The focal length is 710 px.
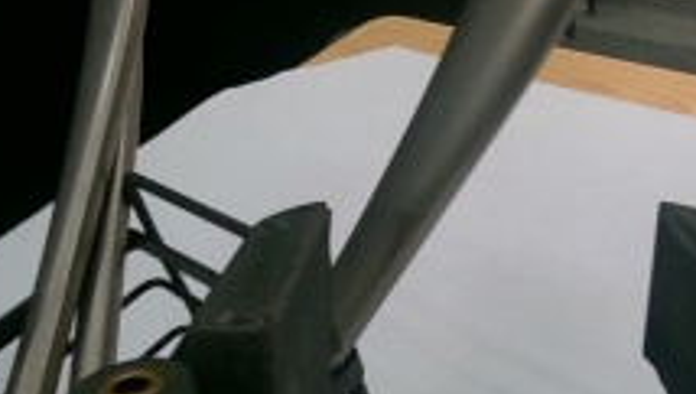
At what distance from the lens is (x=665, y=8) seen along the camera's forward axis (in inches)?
69.77

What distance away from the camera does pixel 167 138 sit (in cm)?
48.6

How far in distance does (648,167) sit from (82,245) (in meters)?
0.287

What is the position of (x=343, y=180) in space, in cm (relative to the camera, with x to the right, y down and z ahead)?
(-0.2, -0.9, 40.8)

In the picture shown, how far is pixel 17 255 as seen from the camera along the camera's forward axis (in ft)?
1.427

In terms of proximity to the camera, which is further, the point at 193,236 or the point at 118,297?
the point at 193,236

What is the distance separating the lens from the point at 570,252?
32.1 centimetres

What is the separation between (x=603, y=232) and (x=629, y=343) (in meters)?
0.068

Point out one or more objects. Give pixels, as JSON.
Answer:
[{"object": "handle", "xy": [486, 37]}]

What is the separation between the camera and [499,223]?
349 millimetres

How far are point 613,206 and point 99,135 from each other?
0.252 metres

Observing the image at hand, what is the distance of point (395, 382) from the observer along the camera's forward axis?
0.945 feet

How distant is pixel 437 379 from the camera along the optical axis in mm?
284

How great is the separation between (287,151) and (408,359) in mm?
187

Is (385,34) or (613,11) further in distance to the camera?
(613,11)

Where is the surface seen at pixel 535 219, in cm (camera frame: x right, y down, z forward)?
(9.3, 1.1, 34.4)

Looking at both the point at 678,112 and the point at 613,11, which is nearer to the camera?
the point at 678,112

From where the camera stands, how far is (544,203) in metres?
0.353
